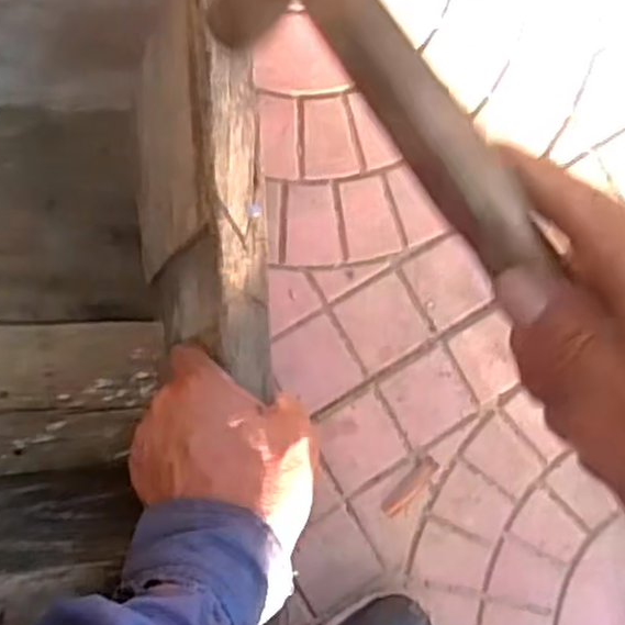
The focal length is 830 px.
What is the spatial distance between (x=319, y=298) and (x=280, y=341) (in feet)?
0.188

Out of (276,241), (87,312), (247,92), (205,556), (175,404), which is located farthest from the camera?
(276,241)

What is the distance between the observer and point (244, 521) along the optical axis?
37.2 cm

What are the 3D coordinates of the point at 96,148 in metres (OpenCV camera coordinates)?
(-0.190, -0.143, 0.716)

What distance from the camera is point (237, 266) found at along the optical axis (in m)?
0.433

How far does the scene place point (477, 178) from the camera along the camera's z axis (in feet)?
0.917

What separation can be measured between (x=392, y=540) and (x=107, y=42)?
0.511 m

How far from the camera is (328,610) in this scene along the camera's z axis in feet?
2.498

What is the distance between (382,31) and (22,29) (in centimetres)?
37.1

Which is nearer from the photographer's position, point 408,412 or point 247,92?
point 247,92

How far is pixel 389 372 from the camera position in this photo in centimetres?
80.6

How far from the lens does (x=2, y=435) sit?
648 millimetres

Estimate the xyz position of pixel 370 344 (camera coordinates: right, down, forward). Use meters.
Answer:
(0.054, 0.032, 0.808)

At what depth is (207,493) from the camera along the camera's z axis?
379 millimetres

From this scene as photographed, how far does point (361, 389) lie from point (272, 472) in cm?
41.5

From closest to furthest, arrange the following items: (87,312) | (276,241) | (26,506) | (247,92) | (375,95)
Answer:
1. (375,95)
2. (247,92)
3. (26,506)
4. (87,312)
5. (276,241)

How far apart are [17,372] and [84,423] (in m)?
0.070

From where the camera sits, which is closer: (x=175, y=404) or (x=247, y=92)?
(x=175, y=404)

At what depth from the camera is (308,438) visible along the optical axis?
1.335 feet

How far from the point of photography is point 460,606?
0.807 meters

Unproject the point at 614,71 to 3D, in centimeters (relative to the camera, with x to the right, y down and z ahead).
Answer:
(30.2, -24.3, 92.0)

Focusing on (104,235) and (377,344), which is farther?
(377,344)

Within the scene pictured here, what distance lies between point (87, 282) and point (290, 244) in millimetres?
201
